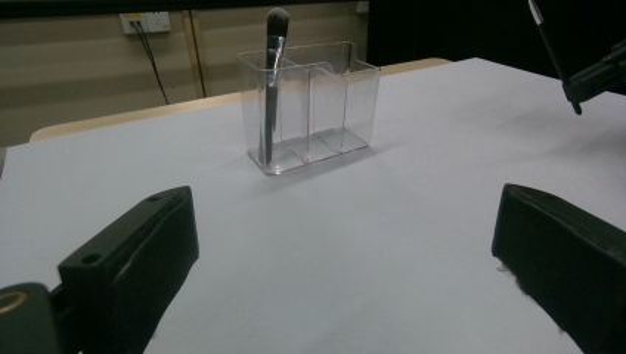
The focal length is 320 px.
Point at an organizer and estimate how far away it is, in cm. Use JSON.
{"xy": [325, 83], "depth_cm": 28.1}
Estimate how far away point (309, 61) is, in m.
0.324
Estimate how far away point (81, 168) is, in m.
0.309
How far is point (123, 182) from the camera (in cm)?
29.2
